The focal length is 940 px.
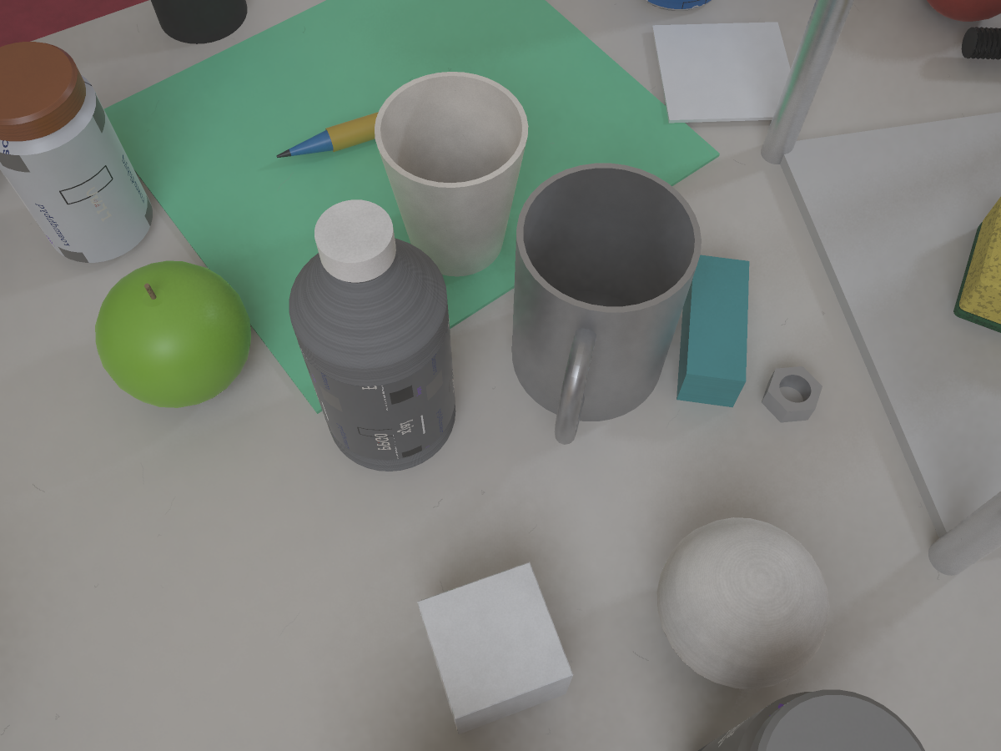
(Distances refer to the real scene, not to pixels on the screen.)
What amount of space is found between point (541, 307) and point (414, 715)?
19.4 cm

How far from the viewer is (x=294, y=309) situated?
39.3 centimetres

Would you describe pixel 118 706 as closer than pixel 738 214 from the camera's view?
Yes

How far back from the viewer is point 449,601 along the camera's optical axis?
1.330ft

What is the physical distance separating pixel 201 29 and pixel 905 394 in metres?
0.49

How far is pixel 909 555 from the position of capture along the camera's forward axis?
0.47 m

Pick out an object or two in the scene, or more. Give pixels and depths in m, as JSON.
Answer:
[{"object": "tile", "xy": [721, 70], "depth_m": 0.614}, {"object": "mug", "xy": [602, 262], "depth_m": 0.507}]

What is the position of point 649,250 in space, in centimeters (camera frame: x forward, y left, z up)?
(47.9, -7.6, 6.4)

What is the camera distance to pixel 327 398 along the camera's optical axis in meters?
0.42

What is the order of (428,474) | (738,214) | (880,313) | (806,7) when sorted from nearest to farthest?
(428,474), (880,313), (738,214), (806,7)

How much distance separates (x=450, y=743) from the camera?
42.1 centimetres

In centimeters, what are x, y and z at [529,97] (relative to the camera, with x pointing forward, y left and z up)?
(60.5, -1.9, 18.0)

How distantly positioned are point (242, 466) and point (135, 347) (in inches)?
3.23

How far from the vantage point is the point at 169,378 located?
0.45m

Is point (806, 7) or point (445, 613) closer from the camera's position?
point (445, 613)

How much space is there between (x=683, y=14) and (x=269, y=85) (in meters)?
0.28

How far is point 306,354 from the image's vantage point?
15.68 inches

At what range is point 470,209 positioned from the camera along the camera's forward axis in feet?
1.55
